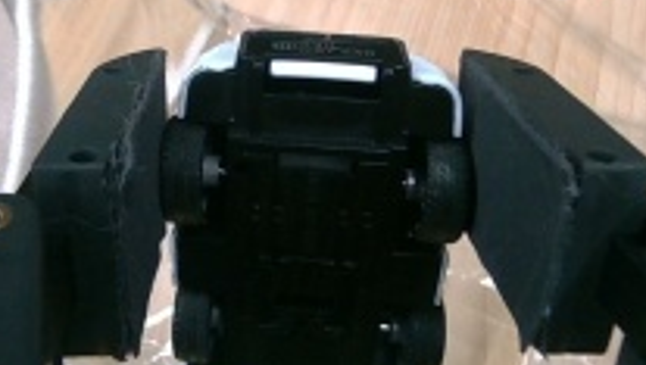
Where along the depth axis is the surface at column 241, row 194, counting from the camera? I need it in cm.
Its depth is about 10.5 centimetres.

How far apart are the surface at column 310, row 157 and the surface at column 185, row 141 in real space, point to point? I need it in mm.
That's roughly 19 millimetres.

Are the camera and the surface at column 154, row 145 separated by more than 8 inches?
No.

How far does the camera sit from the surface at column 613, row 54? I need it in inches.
Somewhere near 12.3 inches.

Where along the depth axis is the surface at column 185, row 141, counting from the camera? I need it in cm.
Roughly 10.4 centimetres.

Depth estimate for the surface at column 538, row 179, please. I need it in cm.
Roughly 8.7 centimetres from the viewpoint.

